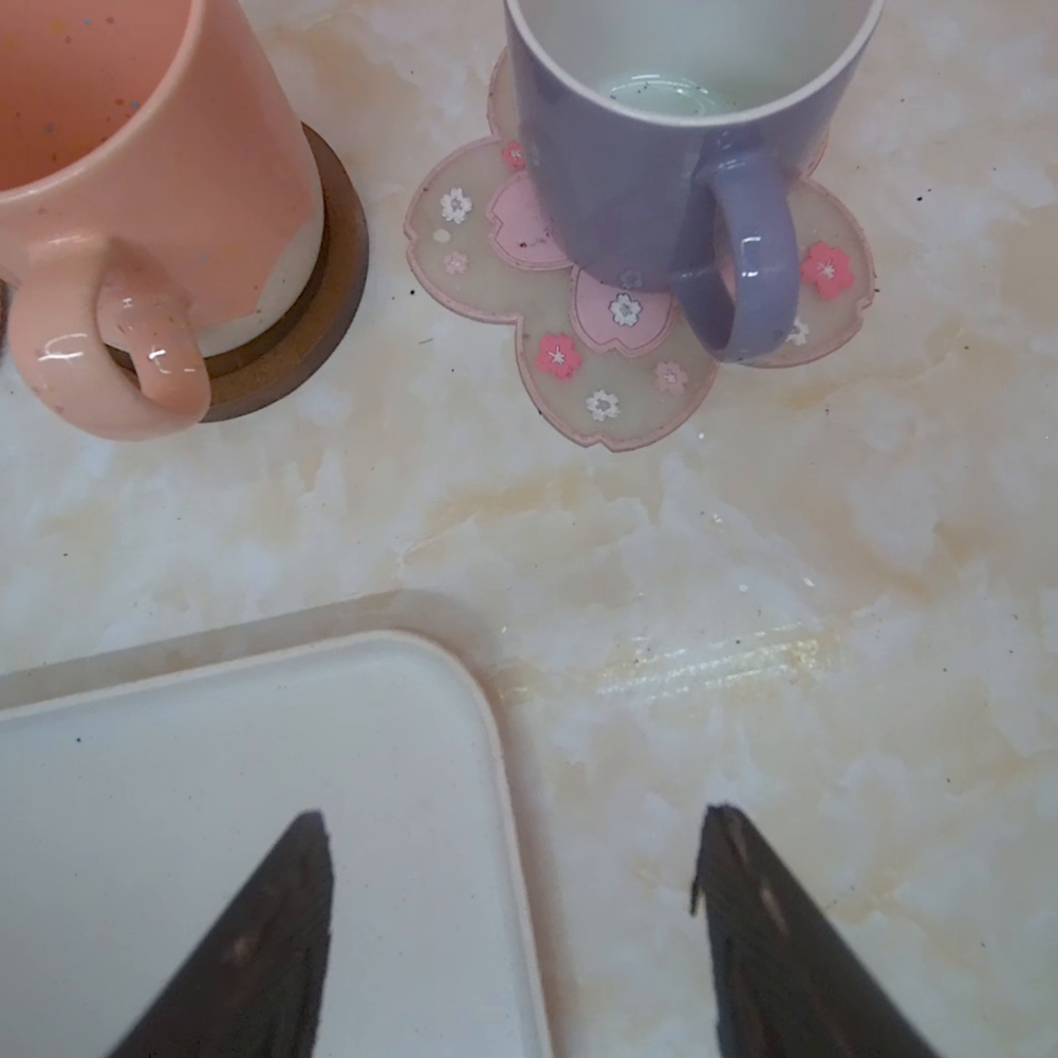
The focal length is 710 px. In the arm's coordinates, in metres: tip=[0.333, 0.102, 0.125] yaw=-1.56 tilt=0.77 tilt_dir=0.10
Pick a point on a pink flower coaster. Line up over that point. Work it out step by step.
Pink flower coaster: at (620, 355)
Spot straight below the gripper: (543, 773)
Gap right in the picture ≈ 0.026 m
Gap up in the picture ≈ 0.119 m
Picture right, in the arm's axes = (cos(yaw), sin(yaw)) = (cos(-1.56), sin(-1.56)) = (0.011, -1.000)
Picture up, in the arm's axes = (-sin(yaw), cos(yaw)) = (1.000, 0.011)
Move = gap right · picture right + gap up · picture up = 0.026 · (0.011, -1.000) + 0.119 · (1.000, 0.011) = (0.119, -0.025) m
New position = tip + move = (0.333, 0.102) + (0.119, -0.025) = (0.452, 0.077) m
Length of the move = √(0.119² + (-0.025)²) = 0.122 m
Lined up before moving (within 0.02 m)? 0.122 ≥ 0.02, so no
